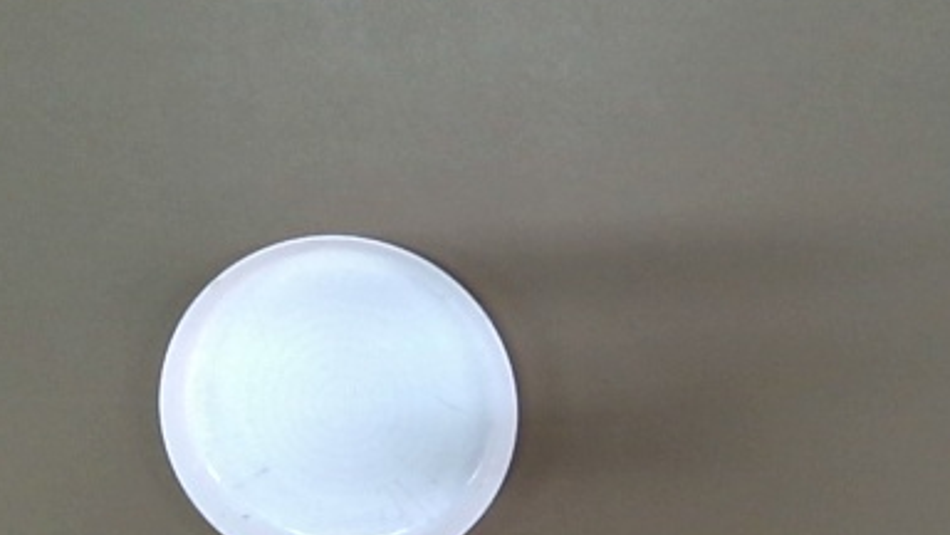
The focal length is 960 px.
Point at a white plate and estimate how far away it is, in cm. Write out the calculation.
Pixel: (337, 395)
Edge pixels: (159, 407), (515, 407)
Apparent size = 515 - 159 = 356 px
True size ≈ 18.4 cm
Depth = focal length × true size / apparent size = 960 × 18.4 / 356 = 49.6 cm
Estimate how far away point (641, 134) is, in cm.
48.2
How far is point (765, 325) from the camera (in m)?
0.505
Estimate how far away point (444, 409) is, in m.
0.511
